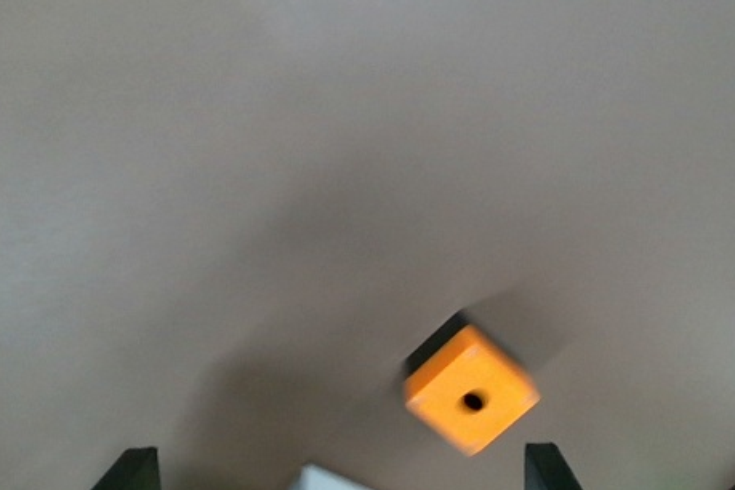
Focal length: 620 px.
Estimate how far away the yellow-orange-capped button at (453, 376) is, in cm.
52.4
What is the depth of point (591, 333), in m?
0.552
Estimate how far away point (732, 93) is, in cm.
48.5
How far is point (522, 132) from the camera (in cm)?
49.0
